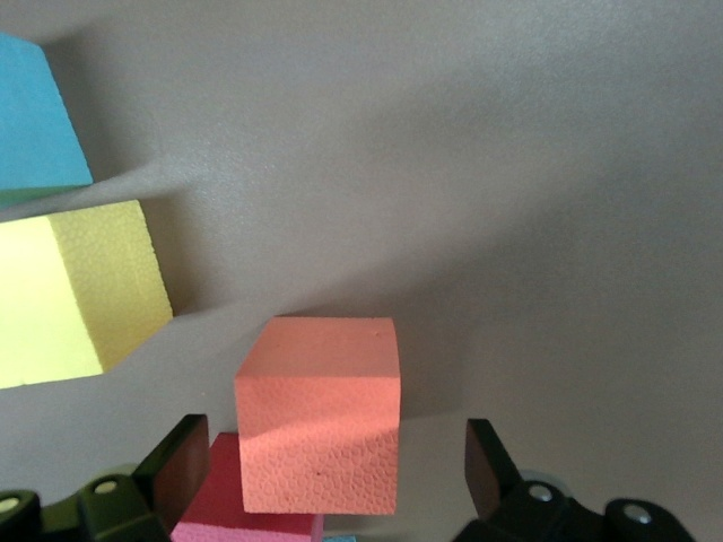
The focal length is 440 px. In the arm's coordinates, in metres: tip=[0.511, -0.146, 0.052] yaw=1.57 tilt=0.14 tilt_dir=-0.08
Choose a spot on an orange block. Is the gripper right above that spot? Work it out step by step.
Orange block: at (320, 416)
Spot straight below the gripper: (337, 441)
Gap right in the picture ≈ -0.006 m
Gap up in the picture ≈ 0.012 m
Picture right, in the arm's axes = (cos(yaw), sin(yaw)) = (cos(1.57), sin(1.57)) = (0.001, 1.000)
Picture up, in the arm's axes = (-sin(yaw), cos(yaw)) = (-1.000, 0.001)
Move = gap right * picture right + gap up * picture up = -0.006 * (0.001, 1.000) + 0.012 * (-1.000, 0.001) = (-0.012, -0.006) m
Goal = tip + move = (0.511, -0.146) + (-0.012, -0.006) = (0.499, -0.152) m
Length of the move = sqrt((-0.012)^2 + (-0.006)^2) = 0.013 m
Lined up (within 0.02 m)? 0.013 < 0.02, so yes
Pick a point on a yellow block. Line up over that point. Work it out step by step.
Yellow block: at (73, 294)
Spot straight below the gripper: (337, 441)
Gap right in the picture ≈ -0.090 m
Gap up in the picture ≈ 0.059 m
Picture right, in the arm's axes = (cos(yaw), sin(yaw)) = (cos(1.57), sin(1.57)) = (0.001, 1.000)
Picture up, in the arm's axes = (-sin(yaw), cos(yaw)) = (-1.000, 0.001)
Move = gap right * picture right + gap up * picture up = -0.090 * (0.001, 1.000) + 0.059 * (-1.000, 0.001) = (-0.059, -0.090) m
Goal = tip + move = (0.511, -0.146) + (-0.059, -0.090) = (0.452, -0.236) m
Length of the move = sqrt((-0.059)^2 + (-0.090)^2) = 0.108 m
Lined up to begin with (within 0.02 m)? 0.108 >= 0.02, so no
